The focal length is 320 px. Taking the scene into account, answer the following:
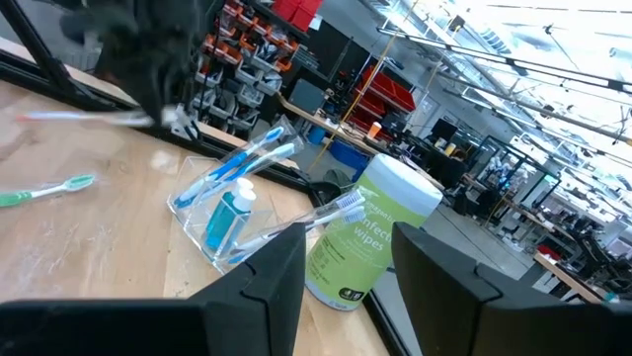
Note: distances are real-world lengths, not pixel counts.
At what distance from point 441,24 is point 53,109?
5.773 m

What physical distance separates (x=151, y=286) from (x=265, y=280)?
0.316 meters

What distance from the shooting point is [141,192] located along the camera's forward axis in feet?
1.445

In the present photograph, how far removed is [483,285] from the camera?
6.3 centimetres

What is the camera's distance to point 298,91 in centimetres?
224.8

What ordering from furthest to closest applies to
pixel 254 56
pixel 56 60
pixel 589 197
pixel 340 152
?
pixel 589 197 → pixel 340 152 → pixel 254 56 → pixel 56 60

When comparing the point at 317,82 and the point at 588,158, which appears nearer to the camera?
the point at 317,82

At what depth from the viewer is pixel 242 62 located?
83.03 inches

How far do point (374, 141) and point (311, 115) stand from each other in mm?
817

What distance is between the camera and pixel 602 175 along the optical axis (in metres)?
5.279

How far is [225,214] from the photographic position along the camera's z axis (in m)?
0.400

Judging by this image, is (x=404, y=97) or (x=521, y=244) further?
(x=521, y=244)

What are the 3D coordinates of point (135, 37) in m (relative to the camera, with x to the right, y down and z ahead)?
(-0.185, -0.145, 0.321)

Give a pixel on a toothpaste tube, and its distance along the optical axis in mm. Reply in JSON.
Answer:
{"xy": [227, 217], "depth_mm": 398}

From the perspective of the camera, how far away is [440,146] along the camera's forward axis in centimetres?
544.1

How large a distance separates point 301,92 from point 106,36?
2023mm

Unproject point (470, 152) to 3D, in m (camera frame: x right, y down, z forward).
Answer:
(2.836, -0.497, 5.889)

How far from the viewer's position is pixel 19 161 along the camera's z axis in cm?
36.8
